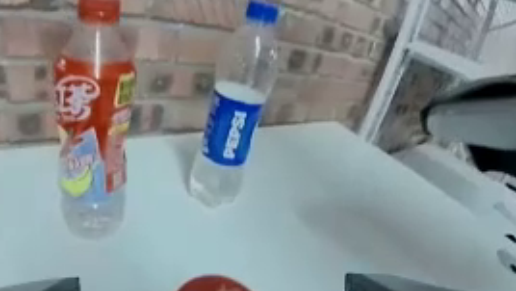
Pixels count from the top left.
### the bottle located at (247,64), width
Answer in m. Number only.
0.053

